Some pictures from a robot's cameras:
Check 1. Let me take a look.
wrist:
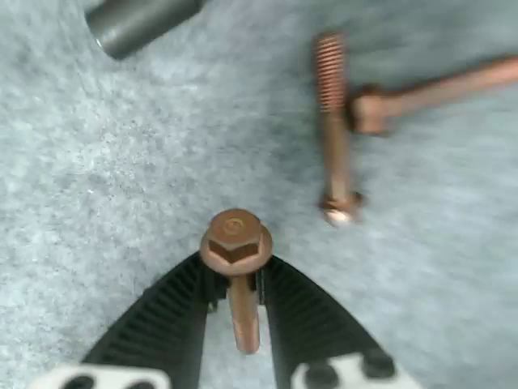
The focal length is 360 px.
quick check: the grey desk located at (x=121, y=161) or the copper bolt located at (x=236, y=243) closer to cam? the copper bolt
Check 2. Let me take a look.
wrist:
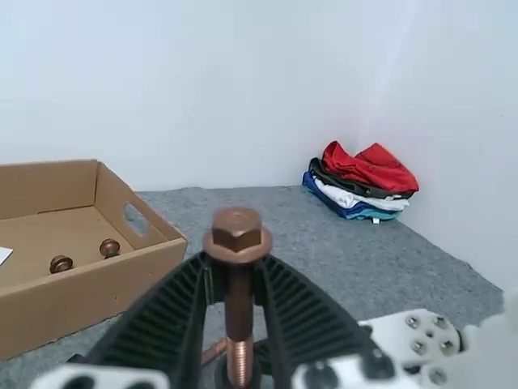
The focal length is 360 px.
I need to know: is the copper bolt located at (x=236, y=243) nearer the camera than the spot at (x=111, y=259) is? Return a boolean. true
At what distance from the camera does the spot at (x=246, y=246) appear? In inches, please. roughly 4.6in
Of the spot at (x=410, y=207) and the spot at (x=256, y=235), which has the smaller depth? the spot at (x=256, y=235)
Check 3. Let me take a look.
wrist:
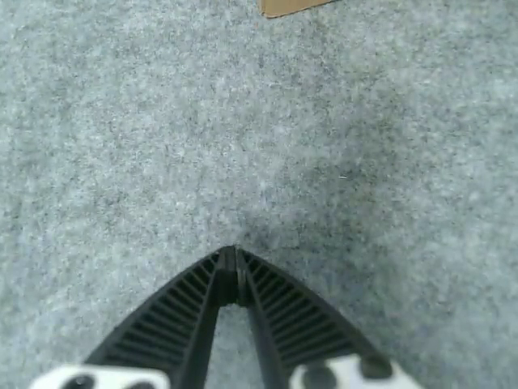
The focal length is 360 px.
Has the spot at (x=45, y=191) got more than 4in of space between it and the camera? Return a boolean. true
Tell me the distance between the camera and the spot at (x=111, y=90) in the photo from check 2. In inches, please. roughly 18.6in
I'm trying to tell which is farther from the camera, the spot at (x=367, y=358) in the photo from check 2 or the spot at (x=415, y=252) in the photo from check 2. the spot at (x=415, y=252) in the photo from check 2
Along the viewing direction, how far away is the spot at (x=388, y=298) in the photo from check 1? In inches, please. roughly 7.7in
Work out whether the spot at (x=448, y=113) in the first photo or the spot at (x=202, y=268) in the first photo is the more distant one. the spot at (x=448, y=113) in the first photo
